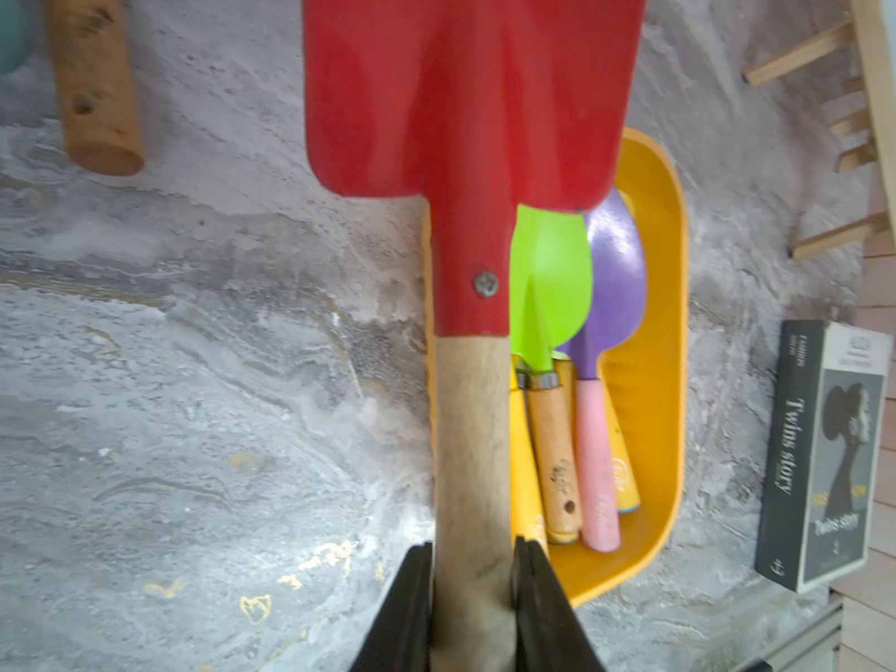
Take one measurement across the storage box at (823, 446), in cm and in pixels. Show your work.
Real size ~ 26.4 cm
Edge pixels: (807, 589), (838, 324)
Size in the image = sqrt((838 - 807)**2 + (589 - 324)**2) = 267 px
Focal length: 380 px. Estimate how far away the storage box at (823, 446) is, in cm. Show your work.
Distance = focal length * real size / size in the image = 380 * 26.4 / 267 = 37.6 cm
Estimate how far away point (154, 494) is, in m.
0.171
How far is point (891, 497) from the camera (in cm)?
51.3
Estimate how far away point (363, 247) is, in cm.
20.5
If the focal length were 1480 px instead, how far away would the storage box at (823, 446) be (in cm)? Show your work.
Distance = focal length * real size / size in the image = 1480 * 26.4 / 267 = 146.3 cm
